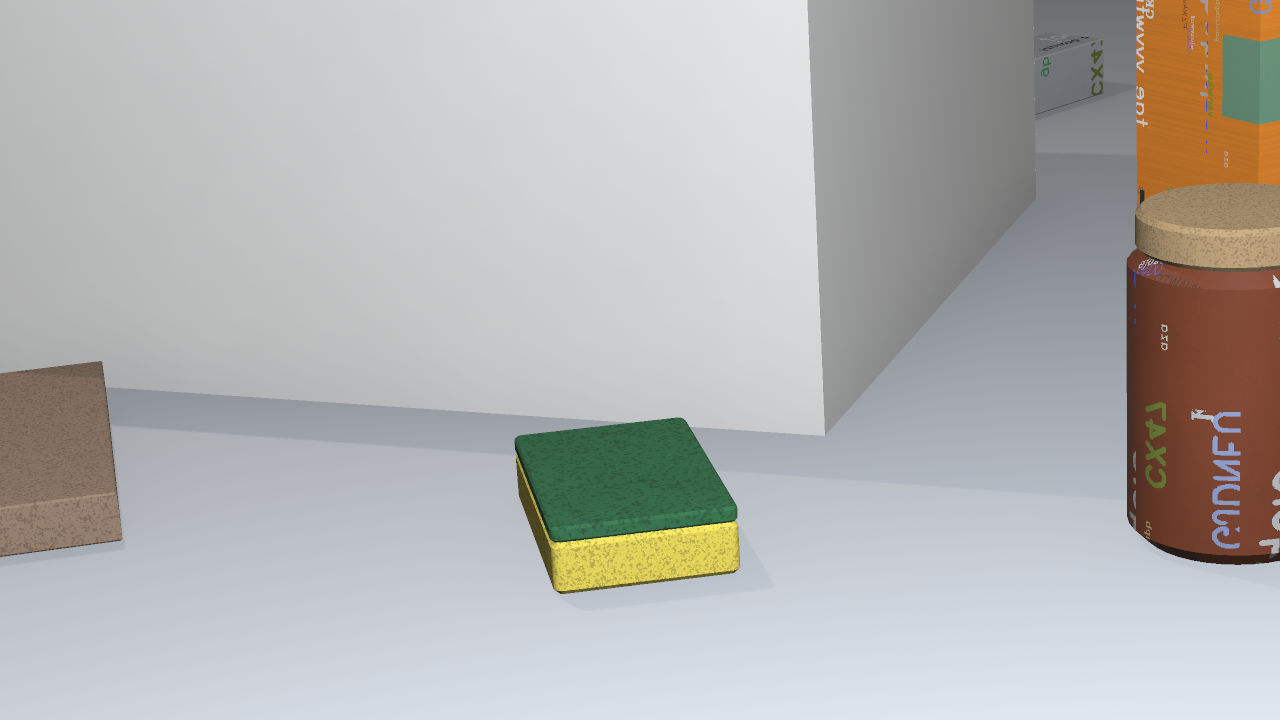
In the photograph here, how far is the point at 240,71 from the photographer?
1128 millimetres

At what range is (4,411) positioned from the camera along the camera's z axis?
1113mm

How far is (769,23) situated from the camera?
103.4cm

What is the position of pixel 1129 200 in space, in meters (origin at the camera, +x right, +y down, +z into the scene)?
(0.268, -0.087, 1.417)

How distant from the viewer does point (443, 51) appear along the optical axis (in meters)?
1.089

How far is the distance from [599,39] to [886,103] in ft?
0.488

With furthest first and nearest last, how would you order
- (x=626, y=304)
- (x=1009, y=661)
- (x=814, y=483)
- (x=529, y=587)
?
1. (x=626, y=304)
2. (x=814, y=483)
3. (x=529, y=587)
4. (x=1009, y=661)

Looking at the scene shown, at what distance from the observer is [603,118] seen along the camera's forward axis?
107.3 centimetres

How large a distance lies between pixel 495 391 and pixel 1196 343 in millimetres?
347

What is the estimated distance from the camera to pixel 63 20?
1.152m

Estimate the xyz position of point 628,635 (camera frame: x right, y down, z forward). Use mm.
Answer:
(-4, 95, 896)

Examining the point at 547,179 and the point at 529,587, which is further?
the point at 547,179

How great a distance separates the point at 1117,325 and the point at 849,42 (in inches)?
8.43

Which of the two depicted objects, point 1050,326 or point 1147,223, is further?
point 1050,326

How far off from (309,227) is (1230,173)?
0.401 metres

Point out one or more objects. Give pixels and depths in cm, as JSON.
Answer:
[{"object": "sponge", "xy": [626, 505], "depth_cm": 94.3}]

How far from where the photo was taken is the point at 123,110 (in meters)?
1.155

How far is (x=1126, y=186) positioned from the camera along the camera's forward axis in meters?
1.447
